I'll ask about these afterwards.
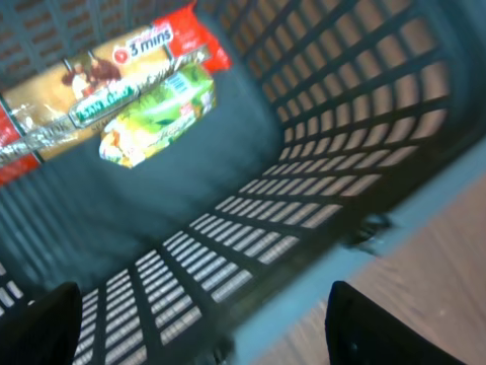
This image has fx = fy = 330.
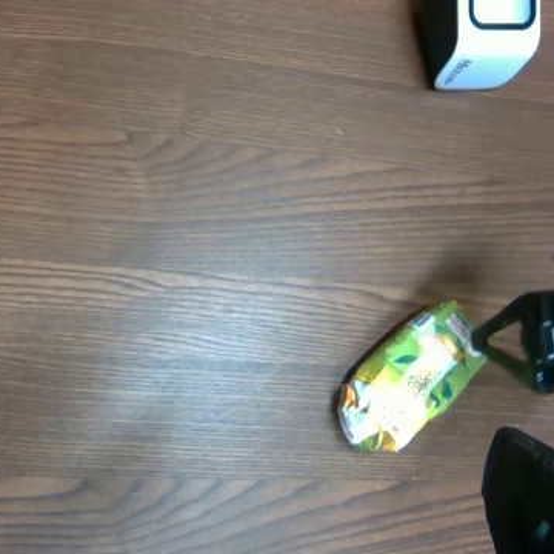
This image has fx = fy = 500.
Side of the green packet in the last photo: right.
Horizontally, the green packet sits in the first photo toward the left.
